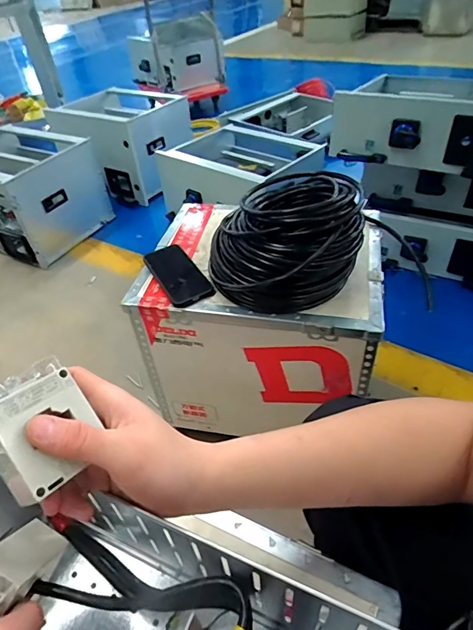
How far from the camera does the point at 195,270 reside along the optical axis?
0.784 metres

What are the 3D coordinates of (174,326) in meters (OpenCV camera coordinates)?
(-0.112, 0.021, 0.764)

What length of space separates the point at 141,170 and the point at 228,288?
137.7cm

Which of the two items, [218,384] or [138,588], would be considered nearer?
[138,588]

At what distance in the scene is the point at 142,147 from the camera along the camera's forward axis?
1836mm

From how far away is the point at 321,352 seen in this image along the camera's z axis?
72.4 centimetres

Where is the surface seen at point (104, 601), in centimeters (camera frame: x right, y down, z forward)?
(-10.0, 21.7, 32.1)

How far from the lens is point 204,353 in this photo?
79.8 centimetres

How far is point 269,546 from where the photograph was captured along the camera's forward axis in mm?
449

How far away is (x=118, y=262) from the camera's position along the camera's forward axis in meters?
1.721

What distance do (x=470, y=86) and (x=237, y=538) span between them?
5.078 ft

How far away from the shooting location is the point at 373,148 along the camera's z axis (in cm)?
125.9

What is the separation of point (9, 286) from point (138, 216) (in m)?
0.638

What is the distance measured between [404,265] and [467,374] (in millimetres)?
456

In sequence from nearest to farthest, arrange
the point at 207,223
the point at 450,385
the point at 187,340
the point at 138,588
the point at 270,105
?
the point at 138,588 < the point at 187,340 < the point at 207,223 < the point at 450,385 < the point at 270,105

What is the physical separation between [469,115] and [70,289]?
4.541 ft

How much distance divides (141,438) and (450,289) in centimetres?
134.8

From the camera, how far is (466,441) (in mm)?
375

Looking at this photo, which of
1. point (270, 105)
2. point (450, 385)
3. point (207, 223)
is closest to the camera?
point (207, 223)

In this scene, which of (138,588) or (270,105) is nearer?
(138,588)

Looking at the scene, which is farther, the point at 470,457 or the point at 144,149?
the point at 144,149

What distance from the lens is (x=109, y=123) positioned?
1.770 metres

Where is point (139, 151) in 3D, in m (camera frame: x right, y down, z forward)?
(-0.417, -0.700, 1.817)
